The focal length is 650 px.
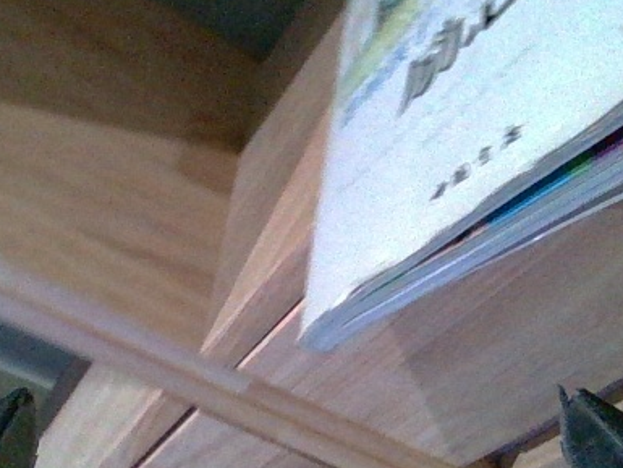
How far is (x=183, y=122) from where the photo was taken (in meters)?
0.405

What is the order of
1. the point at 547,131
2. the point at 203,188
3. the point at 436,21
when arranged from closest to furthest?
the point at 547,131, the point at 436,21, the point at 203,188

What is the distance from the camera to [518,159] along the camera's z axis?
0.414 ft

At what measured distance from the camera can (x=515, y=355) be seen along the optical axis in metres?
0.270

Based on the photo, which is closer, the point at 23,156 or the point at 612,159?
the point at 612,159

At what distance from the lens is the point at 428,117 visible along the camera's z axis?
17.4 cm

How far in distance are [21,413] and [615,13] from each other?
0.397 feet

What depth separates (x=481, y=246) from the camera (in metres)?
0.136

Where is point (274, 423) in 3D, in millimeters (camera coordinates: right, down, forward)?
(-18, 93, 310)

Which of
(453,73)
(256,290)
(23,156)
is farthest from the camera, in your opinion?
(23,156)

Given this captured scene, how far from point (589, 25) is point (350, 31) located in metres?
0.161

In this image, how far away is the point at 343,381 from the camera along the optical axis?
11.25 inches

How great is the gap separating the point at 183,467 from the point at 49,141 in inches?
7.41

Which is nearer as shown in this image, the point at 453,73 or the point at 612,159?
the point at 612,159

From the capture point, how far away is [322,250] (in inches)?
7.69

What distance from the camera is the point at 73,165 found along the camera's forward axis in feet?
1.037

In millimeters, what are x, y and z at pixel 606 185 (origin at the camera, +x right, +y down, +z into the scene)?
(52, -8, 121)

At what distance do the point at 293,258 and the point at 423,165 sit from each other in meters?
0.093

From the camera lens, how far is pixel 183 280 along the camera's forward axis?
0.307m

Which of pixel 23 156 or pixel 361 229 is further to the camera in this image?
pixel 23 156

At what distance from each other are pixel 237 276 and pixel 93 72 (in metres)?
0.180

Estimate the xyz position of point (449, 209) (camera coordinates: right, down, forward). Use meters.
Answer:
(0.028, -0.005, 0.140)

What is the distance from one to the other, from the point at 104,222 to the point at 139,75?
14.6 cm
